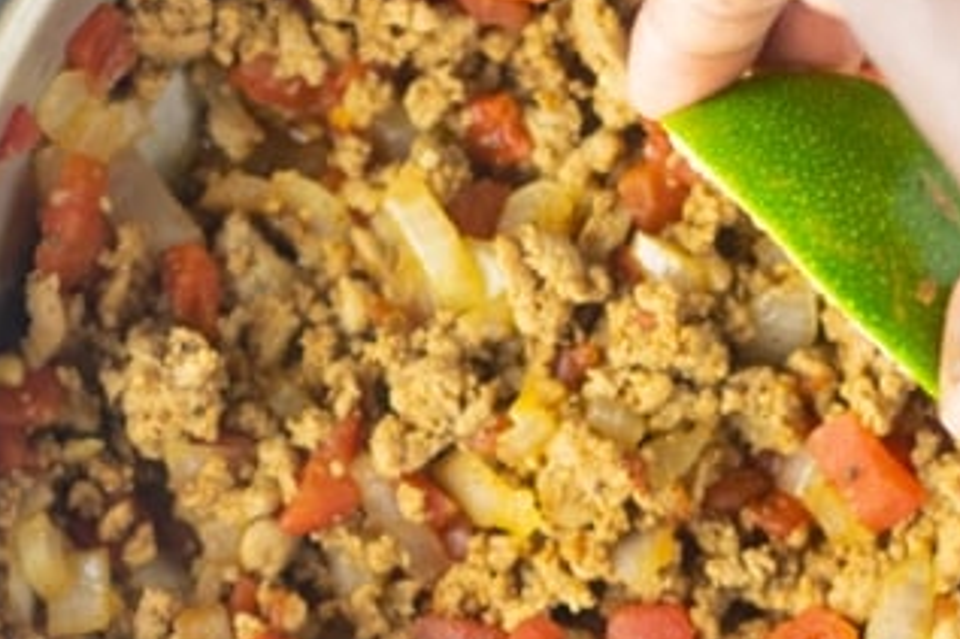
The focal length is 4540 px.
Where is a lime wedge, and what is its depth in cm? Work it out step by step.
Location: (843, 198)
Edge pixels: (734, 80), (946, 322)
Span in pixels = √((946 - 734)² + (322 - 80)²) = 322 px
Real span ≈ 4.2 cm
Depth = focal length × real span / span in pixels = 4540 × 4.2 / 322 = 59.2 cm
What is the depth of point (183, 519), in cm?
62.2
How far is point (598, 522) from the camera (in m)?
0.62
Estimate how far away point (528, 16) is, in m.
0.64
